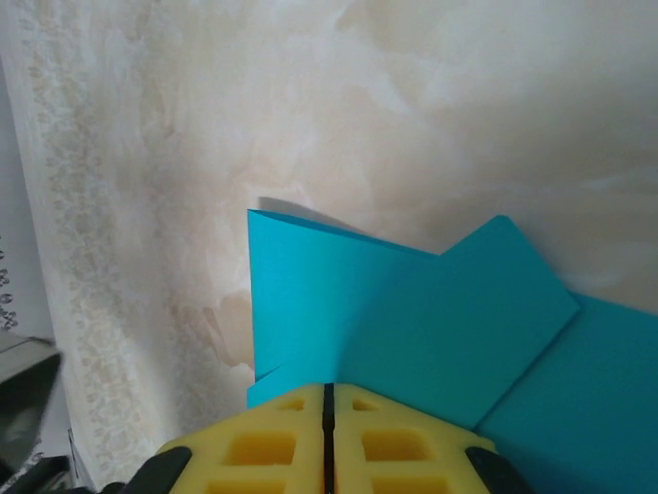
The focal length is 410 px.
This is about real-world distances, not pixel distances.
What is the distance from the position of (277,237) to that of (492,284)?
5.5cm

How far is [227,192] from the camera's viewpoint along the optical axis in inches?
4.86

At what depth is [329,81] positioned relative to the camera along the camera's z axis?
0.084 meters

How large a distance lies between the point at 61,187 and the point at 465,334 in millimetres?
365

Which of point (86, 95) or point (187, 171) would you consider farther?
point (86, 95)

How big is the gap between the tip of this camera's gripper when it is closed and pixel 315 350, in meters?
0.013

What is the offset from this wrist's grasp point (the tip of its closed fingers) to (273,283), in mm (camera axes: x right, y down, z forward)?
(-15, -27, 13)

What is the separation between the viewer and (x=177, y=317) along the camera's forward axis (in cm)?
17.4

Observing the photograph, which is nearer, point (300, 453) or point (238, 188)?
point (300, 453)

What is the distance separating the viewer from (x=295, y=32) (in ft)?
0.293

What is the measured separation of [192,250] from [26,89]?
369mm

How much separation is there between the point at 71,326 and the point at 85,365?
0.052m

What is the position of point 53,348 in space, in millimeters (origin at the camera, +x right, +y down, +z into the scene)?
(-84, 30, 122)

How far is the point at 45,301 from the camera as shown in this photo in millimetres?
560

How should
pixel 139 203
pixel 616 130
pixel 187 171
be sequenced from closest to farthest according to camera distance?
1. pixel 616 130
2. pixel 187 171
3. pixel 139 203

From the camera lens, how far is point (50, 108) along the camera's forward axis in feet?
1.017

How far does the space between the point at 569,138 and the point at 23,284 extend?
66.8 cm

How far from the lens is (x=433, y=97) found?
67 millimetres

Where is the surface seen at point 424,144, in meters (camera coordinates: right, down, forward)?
(0.016, -0.018, 0.070)

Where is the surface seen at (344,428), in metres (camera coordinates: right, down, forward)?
(0.003, 0.030, 0.069)

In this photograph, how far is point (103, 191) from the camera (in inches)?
9.11

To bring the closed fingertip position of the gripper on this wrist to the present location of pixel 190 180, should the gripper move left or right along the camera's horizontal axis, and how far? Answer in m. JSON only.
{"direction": "left", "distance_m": 0.049}

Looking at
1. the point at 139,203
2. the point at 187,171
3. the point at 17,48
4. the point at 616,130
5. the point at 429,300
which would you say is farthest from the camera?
the point at 17,48

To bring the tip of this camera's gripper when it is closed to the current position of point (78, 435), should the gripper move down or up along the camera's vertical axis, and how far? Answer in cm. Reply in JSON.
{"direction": "down", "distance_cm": 20.1}

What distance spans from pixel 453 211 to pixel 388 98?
0.024 metres

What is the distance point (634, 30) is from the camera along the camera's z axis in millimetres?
46
